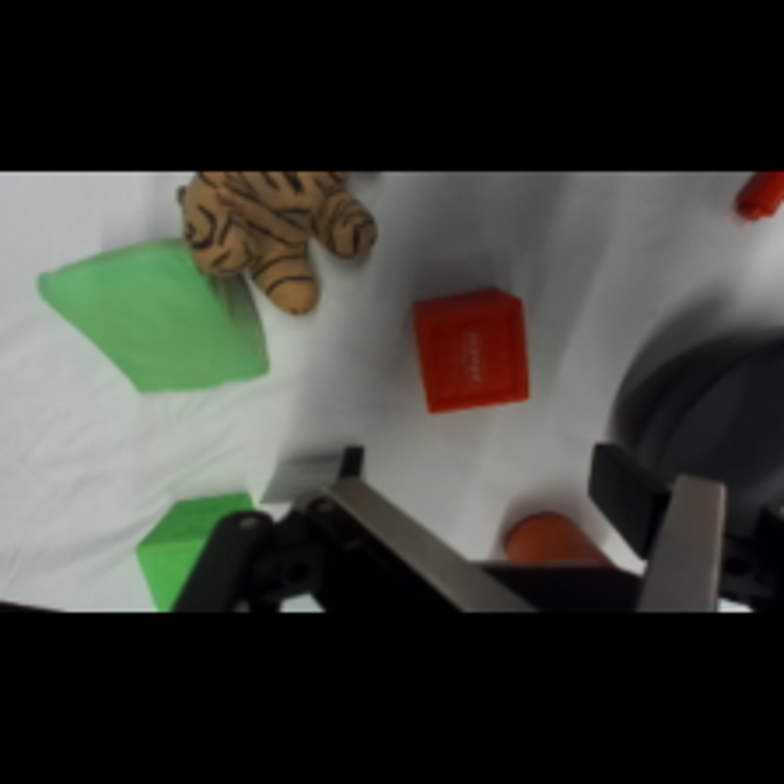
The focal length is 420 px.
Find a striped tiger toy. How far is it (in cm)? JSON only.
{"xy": [278, 229], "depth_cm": 22.7}
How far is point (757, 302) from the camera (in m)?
0.265
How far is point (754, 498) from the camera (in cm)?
29.8
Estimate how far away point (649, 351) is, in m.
0.276
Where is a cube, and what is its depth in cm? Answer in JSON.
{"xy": [470, 348], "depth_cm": 22.6}
